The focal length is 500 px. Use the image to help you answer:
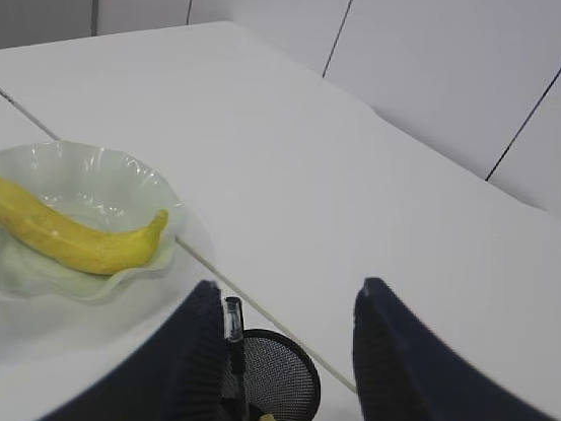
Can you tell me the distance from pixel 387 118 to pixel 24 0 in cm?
100.8

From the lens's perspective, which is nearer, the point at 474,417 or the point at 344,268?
the point at 474,417

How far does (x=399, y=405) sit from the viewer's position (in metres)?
0.08

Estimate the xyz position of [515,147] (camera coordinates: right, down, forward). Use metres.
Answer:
(0.426, -0.114, 0.894)

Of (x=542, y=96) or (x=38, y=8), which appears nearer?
(x=542, y=96)

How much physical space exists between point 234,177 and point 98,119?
0.698ft

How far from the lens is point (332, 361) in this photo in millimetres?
517

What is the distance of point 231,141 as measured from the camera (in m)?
0.78

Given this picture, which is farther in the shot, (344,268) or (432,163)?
(432,163)

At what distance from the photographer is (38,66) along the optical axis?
781mm

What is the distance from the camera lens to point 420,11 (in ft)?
2.98

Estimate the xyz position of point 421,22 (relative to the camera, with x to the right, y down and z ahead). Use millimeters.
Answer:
(263, -350, 914)

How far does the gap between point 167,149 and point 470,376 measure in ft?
2.21

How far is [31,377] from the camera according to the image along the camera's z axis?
0.42 m

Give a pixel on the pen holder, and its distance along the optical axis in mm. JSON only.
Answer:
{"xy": [270, 380], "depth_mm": 413}

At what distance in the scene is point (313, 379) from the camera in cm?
37.3

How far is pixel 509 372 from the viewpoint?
578 mm

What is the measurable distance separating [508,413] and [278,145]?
0.76 meters

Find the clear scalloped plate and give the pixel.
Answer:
(118, 166)
